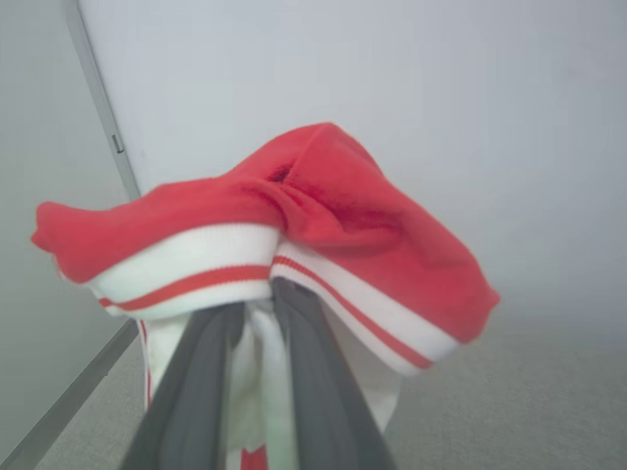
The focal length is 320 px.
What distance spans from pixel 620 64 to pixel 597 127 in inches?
2.72

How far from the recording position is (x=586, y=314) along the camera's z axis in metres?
0.530

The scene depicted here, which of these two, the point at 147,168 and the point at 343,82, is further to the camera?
the point at 147,168

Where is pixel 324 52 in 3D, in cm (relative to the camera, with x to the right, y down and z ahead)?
(1.5, -24.4, 42.1)

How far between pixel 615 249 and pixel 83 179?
83.2 centimetres

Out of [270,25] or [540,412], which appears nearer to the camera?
[540,412]

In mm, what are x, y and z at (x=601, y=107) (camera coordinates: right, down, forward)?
(326, -145, 383)

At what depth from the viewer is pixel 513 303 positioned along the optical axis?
0.553m

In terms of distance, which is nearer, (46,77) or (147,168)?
(46,77)

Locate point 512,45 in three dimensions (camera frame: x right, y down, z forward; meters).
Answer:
(0.223, -0.214, 0.372)

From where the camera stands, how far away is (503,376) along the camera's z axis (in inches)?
14.23

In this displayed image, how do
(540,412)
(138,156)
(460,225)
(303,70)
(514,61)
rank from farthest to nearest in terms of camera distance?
1. (138,156)
2. (460,225)
3. (303,70)
4. (514,61)
5. (540,412)

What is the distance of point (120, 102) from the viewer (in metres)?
0.543

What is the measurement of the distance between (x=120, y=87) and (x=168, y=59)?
0.127 m

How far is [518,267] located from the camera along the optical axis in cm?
51.7

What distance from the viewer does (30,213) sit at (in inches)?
17.46

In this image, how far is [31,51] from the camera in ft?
1.294

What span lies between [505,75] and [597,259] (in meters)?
0.292

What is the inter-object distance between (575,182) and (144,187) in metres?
0.722

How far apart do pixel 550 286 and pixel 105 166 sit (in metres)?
0.785

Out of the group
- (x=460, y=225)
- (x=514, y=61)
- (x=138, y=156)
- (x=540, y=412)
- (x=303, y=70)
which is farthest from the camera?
(x=138, y=156)

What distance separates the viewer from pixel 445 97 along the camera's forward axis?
41.7 cm

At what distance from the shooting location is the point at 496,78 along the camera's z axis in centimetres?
39.3
